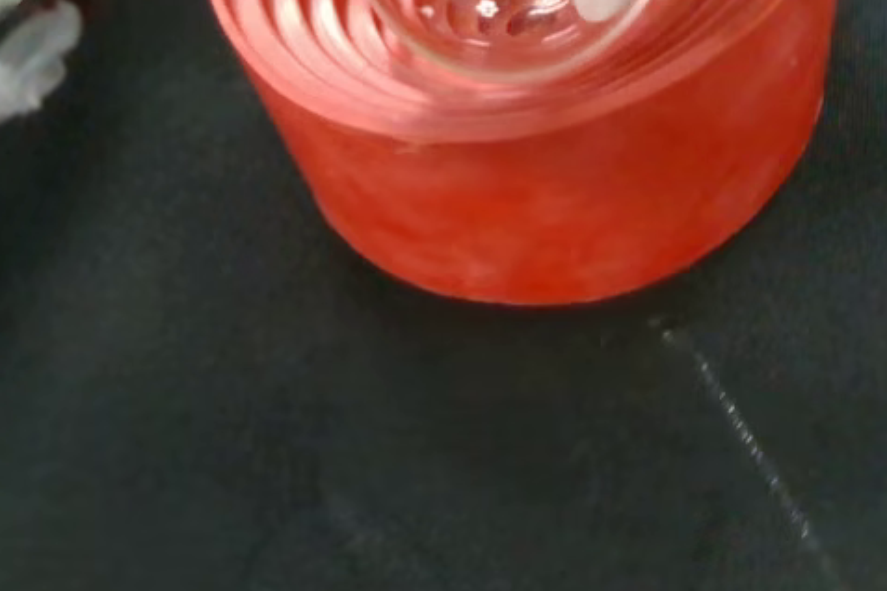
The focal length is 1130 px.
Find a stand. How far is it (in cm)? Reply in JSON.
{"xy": [556, 158], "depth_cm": 15.1}
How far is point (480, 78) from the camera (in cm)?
16.9
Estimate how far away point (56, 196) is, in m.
0.228
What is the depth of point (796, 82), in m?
0.164
